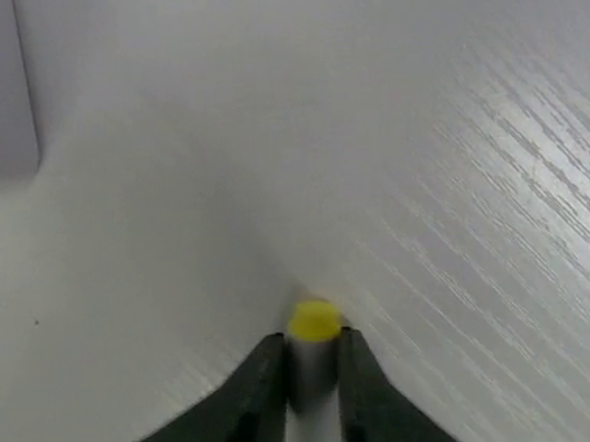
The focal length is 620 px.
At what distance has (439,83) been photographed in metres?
0.14

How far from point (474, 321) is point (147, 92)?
0.304ft

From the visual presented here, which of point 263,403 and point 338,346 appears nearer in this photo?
point 263,403

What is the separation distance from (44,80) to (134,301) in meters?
0.06

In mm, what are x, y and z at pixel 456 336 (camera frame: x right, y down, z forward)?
(39, 28, 144)

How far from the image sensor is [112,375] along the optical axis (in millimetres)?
154

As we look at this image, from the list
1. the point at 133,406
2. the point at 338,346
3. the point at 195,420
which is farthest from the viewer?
the point at 133,406

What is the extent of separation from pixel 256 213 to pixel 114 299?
41mm

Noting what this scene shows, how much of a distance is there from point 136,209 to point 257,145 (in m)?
0.03

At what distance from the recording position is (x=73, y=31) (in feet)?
0.47

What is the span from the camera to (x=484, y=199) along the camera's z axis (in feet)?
0.46

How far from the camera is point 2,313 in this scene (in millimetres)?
155

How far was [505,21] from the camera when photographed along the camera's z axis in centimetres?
13.5

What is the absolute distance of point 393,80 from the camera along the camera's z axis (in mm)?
139

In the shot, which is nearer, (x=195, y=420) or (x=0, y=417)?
(x=195, y=420)

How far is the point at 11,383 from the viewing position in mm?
157

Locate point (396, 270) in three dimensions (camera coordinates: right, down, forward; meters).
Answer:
(0.024, 0.012, 0.144)

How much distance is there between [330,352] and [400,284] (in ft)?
0.08

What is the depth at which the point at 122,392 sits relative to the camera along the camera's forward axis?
0.15 meters

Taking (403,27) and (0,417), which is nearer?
(403,27)

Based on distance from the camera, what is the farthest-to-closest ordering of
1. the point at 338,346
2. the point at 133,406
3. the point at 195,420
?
the point at 133,406 → the point at 338,346 → the point at 195,420

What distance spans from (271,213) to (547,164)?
64 mm

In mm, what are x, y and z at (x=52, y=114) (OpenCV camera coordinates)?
(-56, -24, 148)
